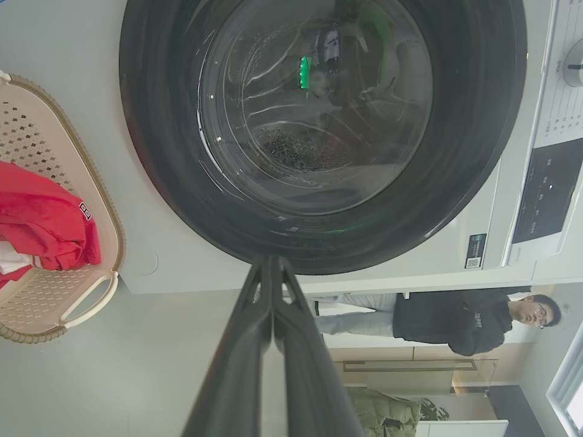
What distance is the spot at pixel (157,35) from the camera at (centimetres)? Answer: about 31.9 cm
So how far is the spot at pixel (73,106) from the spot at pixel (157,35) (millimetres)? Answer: about 177 mm
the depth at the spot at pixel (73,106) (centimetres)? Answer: about 38.9 cm
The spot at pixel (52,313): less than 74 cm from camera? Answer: yep
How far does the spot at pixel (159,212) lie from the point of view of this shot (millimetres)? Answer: about 473 mm
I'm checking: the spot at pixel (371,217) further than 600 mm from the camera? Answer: nope
